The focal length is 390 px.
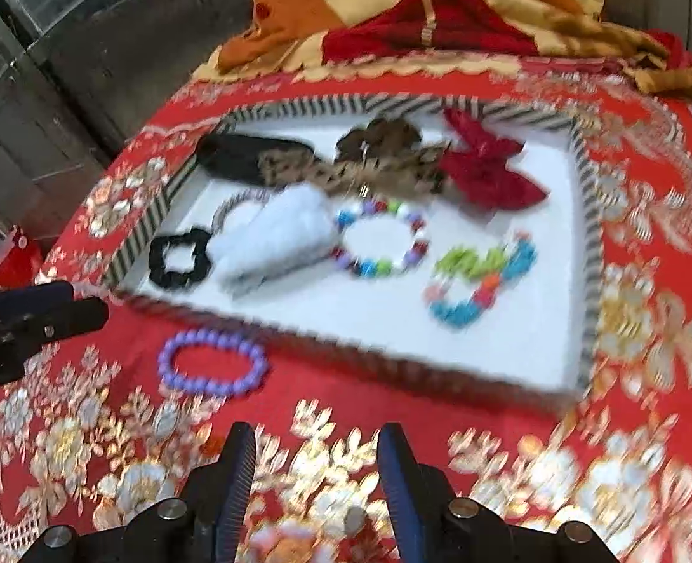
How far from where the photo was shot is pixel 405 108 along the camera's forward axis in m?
0.315

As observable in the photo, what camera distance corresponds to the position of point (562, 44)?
0.365 metres

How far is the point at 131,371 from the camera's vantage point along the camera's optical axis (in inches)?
10.03

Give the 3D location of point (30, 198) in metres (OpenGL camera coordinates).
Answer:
(-1.612, 0.505, -1.520)

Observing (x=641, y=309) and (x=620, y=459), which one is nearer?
(x=620, y=459)

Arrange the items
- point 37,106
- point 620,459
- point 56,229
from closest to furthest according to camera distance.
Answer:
point 620,459, point 37,106, point 56,229

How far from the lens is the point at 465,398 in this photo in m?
0.192

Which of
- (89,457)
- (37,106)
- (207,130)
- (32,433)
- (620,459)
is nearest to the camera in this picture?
(620,459)

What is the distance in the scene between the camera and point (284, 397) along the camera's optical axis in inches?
8.51

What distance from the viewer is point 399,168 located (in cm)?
26.7

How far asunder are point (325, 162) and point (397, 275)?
105 millimetres

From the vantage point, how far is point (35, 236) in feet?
6.222

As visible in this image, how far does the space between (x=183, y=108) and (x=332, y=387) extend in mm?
508

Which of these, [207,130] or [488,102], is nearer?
[488,102]

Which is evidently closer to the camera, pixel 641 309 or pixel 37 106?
pixel 641 309

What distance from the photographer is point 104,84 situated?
91.2cm

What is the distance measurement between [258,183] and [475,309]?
0.210m

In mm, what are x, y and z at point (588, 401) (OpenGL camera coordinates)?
(131, -58, -173)

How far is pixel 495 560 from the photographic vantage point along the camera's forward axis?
56 mm

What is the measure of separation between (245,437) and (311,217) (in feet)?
0.543

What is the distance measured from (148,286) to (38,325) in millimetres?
160

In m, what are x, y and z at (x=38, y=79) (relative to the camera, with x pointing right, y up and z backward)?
(-0.937, 0.699, -0.834)

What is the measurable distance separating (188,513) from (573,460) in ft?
0.585
